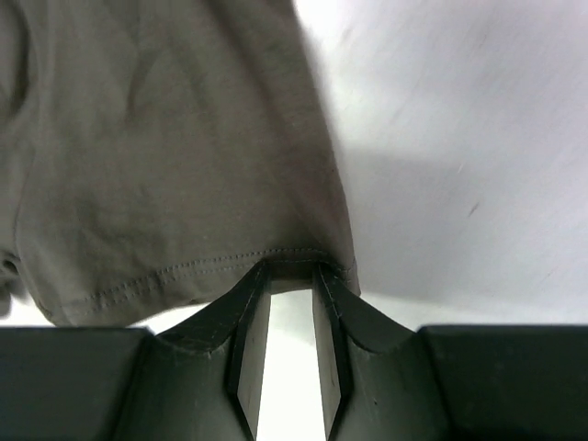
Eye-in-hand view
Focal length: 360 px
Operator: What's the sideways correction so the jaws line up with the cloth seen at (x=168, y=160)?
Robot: 4.2cm to the left or so.
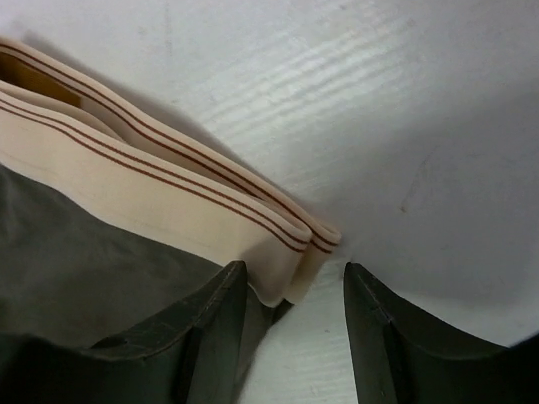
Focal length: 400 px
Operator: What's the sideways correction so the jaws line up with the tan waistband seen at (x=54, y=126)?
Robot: 8.3cm to the left or so.
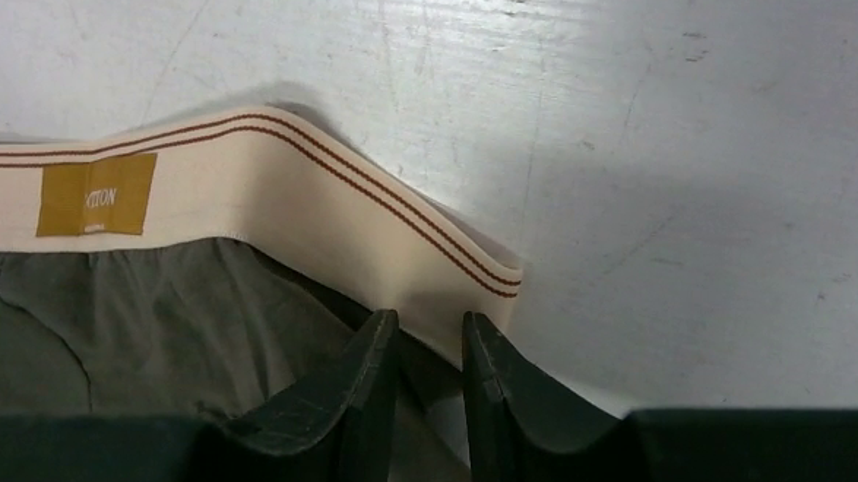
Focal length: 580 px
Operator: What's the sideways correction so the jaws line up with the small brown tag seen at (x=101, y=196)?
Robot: 9.4cm to the left or so.
